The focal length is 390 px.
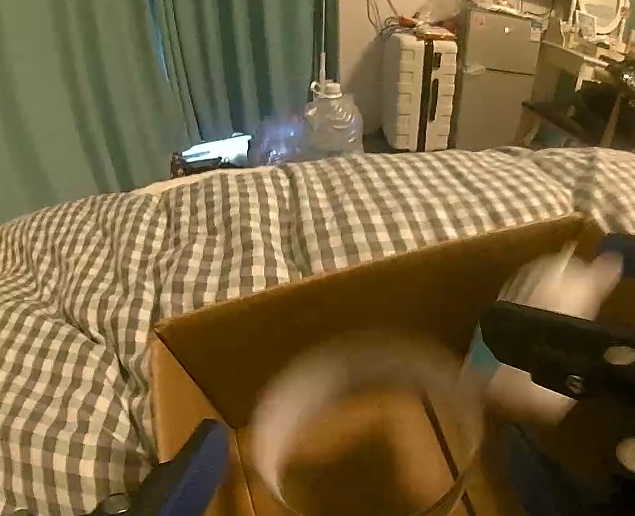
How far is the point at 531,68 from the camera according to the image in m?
1.542

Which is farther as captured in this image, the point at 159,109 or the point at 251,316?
the point at 159,109

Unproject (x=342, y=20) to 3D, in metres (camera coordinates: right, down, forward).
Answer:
(0.087, -1.259, 1.752)

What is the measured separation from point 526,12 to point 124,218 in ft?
7.440

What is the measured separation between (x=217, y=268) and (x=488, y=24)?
5.809ft

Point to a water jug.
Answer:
(333,121)

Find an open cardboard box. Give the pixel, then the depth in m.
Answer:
(355,293), 0.160 m

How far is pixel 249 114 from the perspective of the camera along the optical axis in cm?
208.6

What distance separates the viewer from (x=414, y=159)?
0.405m

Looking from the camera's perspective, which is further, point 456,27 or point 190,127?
point 190,127

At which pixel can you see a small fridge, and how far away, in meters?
(496, 80), 1.577 meters

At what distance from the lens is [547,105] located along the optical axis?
4.542ft

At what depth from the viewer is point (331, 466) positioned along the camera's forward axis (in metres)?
0.194

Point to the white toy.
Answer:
(568, 287)

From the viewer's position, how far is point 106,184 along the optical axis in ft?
4.053

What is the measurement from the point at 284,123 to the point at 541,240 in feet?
5.694

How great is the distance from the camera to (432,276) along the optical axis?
16.6 cm

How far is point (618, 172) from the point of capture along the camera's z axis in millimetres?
302

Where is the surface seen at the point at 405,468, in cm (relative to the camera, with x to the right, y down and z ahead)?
(4.7, 11.7, 18.8)

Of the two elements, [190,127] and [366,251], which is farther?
[190,127]

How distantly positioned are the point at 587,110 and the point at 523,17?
23.15 inches

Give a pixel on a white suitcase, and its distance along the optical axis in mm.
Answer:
[418,86], 1585 mm
